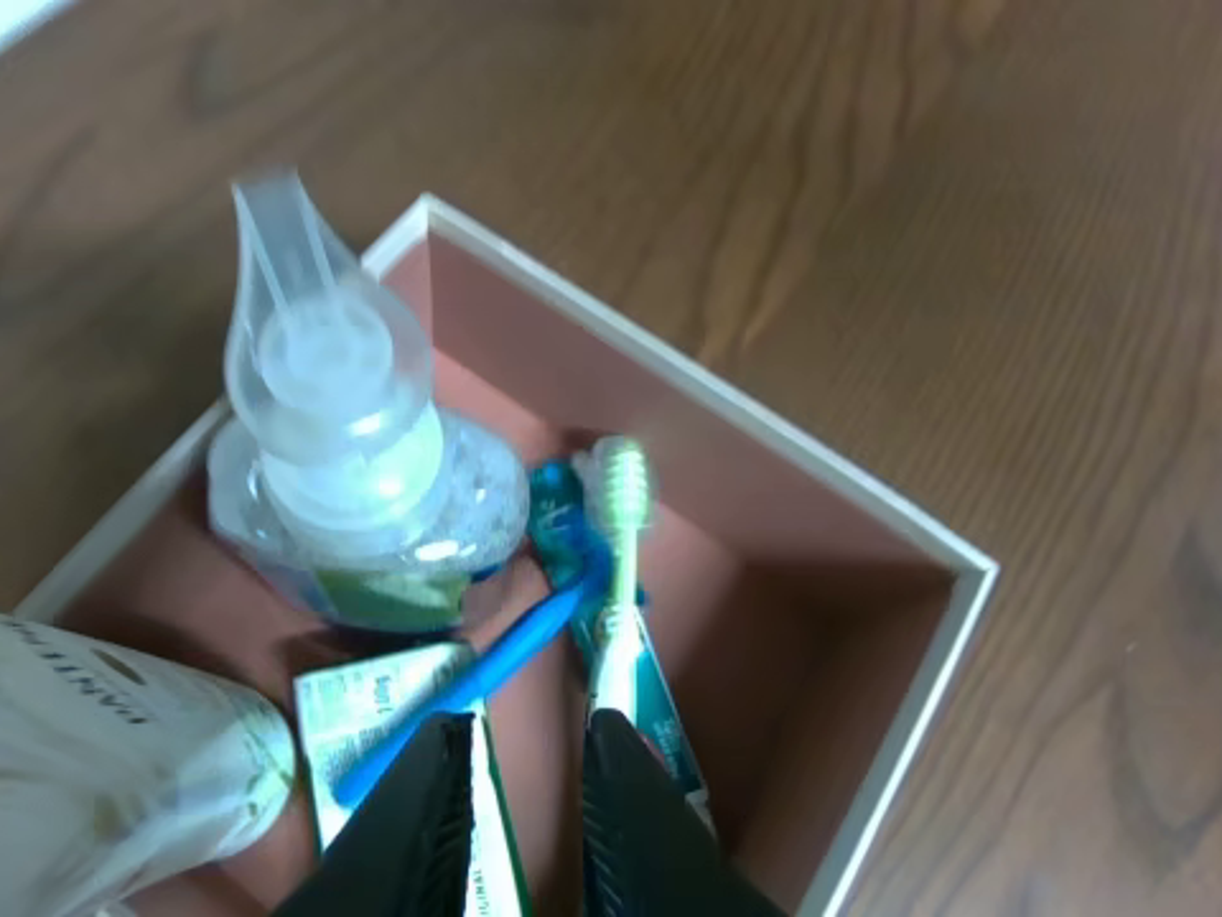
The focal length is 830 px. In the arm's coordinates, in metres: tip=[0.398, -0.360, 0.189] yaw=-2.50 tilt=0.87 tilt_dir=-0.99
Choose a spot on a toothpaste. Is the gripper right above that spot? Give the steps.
Toothpaste: at (357, 696)
Where the gripper would land: (464, 796)
Offset right in the picture ≈ -0.032 m
Offset up in the picture ≈ 0.028 m
Picture right, in the arm's axes = (cos(yaw), sin(yaw)) = (cos(-2.50), sin(-2.50)) = (-0.801, -0.598)
Picture up, in the arm's axes = (-sin(yaw), cos(yaw)) = (0.598, -0.801)
Move = offset right × picture right + offset up × picture up = -0.032 × (-0.801, -0.598) + 0.028 × (0.598, -0.801) = (0.042, -0.003) m
New position = tip + move = (0.398, -0.360) + (0.042, -0.003) = (0.440, -0.363) m
Length of the move = √(0.042² + (-0.003)²) = 0.042 m
Lined up (within 0.02 m)? 0.042 ≥ 0.02, so no
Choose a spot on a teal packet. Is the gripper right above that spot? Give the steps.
Teal packet: at (561, 523)
Where the gripper would land: (464, 796)
Offset right in the picture ≈ 0.031 m
Offset up in the picture ≈ 0.087 m
Picture right, in the arm's axes = (cos(yaw), sin(yaw)) = (cos(-2.50), sin(-2.50)) = (-0.801, -0.598)
Picture up, in the arm's axes = (-sin(yaw), cos(yaw)) = (0.598, -0.801)
Move = offset right × picture right + offset up × picture up = 0.031 × (-0.801, -0.598) + 0.087 × (0.598, -0.801) = (0.027, -0.088) m
New position = tip + move = (0.398, -0.360) + (0.027, -0.088) = (0.425, -0.448) m
Length of the move = √(0.027² + (-0.088)²) = 0.092 m
Lined up (within 0.02 m)? 0.092 ≥ 0.02, so no
